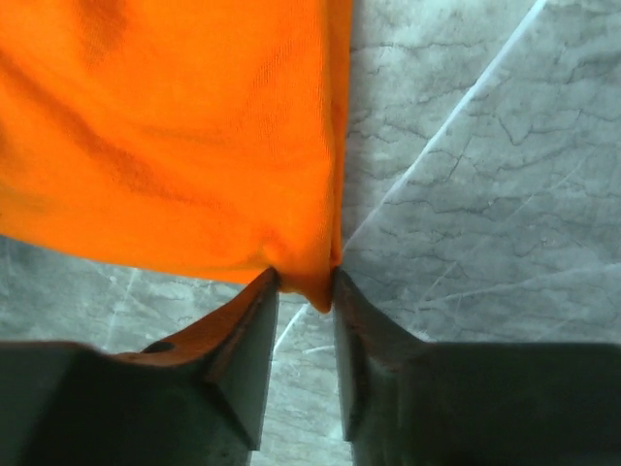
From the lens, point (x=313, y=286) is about 14.1 centimeters away.
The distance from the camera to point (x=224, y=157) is 12.9 centimeters.
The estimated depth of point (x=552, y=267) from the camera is 12.4 centimeters.
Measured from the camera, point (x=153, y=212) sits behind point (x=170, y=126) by 2.1 centimeters.
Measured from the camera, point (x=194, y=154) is 13.1 centimeters away.
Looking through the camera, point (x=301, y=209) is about 12.8 centimeters away.
